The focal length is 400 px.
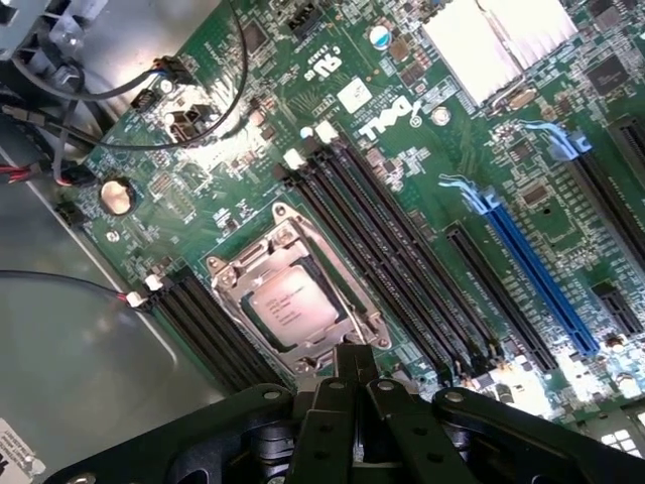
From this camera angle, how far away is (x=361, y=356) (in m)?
0.137

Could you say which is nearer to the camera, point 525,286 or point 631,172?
point 631,172

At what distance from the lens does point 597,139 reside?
171 mm

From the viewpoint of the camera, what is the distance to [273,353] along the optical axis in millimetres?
243

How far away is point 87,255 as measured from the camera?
249mm

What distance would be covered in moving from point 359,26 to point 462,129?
2.61 inches

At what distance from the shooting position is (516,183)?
7.24 inches

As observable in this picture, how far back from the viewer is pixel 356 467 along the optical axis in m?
0.078

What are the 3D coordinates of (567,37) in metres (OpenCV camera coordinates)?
(0.099, -0.084, 0.157)

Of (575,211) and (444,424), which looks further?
(575,211)

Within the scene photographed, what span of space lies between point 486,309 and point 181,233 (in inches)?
6.95

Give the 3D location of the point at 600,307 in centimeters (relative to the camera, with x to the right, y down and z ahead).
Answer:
(13.6, 3.0, 19.2)

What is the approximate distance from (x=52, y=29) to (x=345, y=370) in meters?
0.248

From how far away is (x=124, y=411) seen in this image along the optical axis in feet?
0.702

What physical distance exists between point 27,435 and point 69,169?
13.6 centimetres

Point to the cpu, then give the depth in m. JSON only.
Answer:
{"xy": [292, 305], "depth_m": 0.223}

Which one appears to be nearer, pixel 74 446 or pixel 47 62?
pixel 74 446

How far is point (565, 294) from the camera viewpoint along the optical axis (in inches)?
7.64
